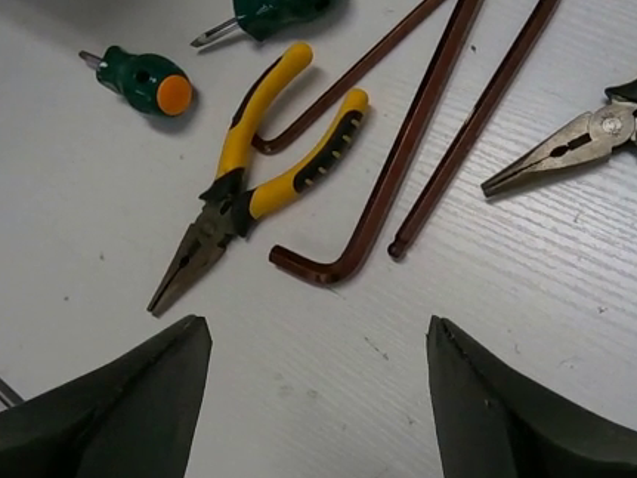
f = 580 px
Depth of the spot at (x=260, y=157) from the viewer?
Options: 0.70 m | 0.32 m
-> 0.32 m
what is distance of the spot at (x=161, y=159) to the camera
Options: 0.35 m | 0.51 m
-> 0.35 m
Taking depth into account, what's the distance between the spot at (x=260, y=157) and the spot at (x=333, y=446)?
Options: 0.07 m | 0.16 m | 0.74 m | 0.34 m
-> 0.16 m
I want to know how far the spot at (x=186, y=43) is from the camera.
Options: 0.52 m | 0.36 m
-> 0.36 m
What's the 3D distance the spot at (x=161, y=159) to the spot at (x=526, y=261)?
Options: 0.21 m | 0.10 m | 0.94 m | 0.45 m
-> 0.21 m
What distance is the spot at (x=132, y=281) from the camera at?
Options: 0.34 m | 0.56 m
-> 0.34 m
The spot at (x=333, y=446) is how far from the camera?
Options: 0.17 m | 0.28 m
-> 0.28 m
